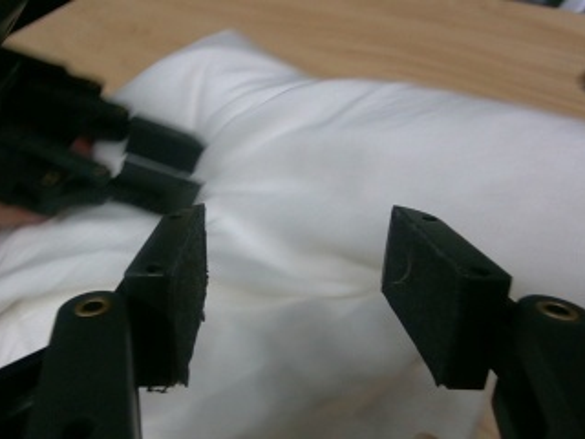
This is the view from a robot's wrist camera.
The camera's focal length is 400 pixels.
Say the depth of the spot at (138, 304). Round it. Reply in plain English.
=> About 7 centimeters from the camera.
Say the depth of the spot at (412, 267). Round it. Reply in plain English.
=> About 9 centimeters from the camera.
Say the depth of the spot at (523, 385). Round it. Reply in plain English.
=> About 6 centimeters from the camera.
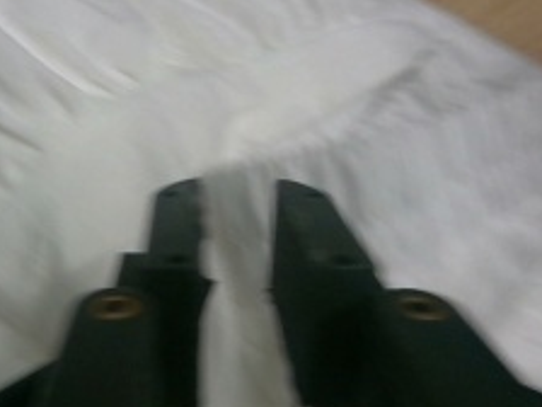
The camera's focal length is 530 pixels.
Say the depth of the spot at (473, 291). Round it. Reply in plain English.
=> About 24 centimeters from the camera.
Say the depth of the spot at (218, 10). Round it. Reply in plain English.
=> About 31 centimeters from the camera.
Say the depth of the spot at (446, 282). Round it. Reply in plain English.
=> About 24 centimeters from the camera.
